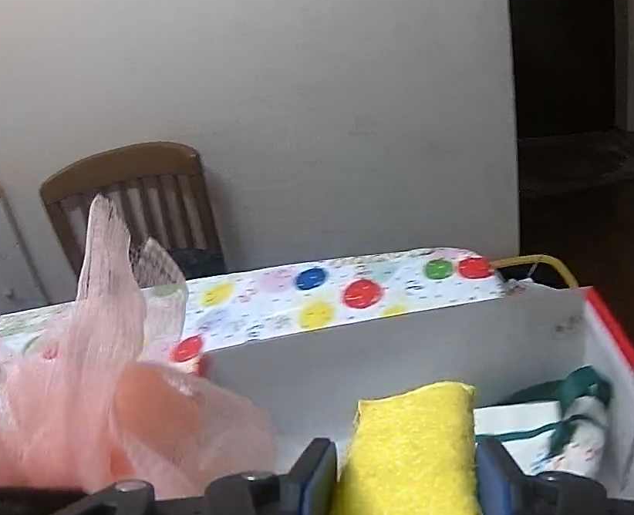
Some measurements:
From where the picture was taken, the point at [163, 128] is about 129 cm away.
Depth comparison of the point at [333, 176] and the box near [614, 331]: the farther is the point at [333, 176].
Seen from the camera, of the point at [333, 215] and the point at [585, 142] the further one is the point at [585, 142].
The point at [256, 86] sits 125 cm from the camera.
